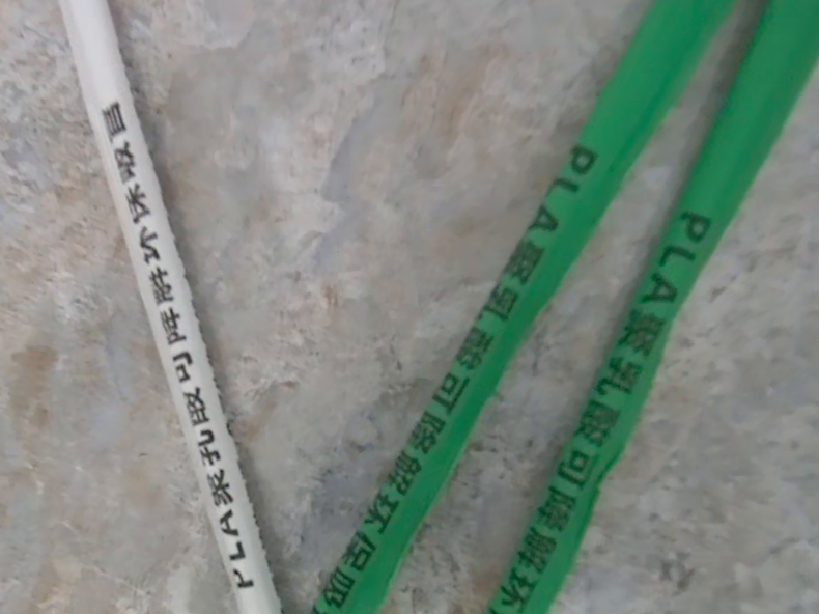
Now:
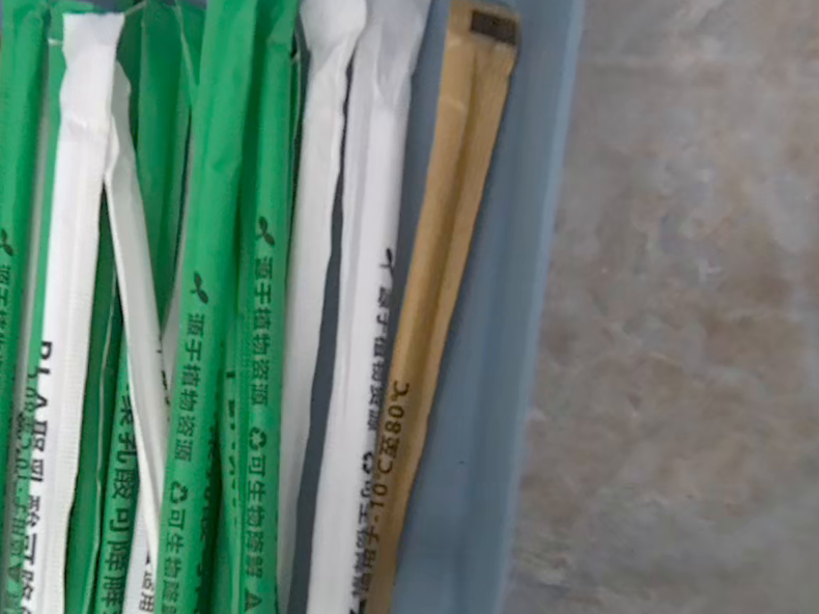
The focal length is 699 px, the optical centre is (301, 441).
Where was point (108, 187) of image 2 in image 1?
out of view
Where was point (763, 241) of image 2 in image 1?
out of view
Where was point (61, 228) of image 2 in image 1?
out of view
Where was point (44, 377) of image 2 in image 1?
out of view
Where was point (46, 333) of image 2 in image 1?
out of view
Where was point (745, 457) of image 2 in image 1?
out of view
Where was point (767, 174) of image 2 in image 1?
out of view
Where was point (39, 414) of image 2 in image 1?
out of view
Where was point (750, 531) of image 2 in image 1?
out of view
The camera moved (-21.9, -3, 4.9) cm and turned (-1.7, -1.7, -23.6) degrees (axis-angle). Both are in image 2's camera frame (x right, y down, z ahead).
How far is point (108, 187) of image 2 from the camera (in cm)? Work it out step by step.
Match in image 1: out of view, so can't triangulate
Depth by eye ≈ 14.3 cm
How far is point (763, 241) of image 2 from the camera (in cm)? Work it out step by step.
Match in image 1: out of view, so can't triangulate
Depth by eye ≈ 12.9 cm
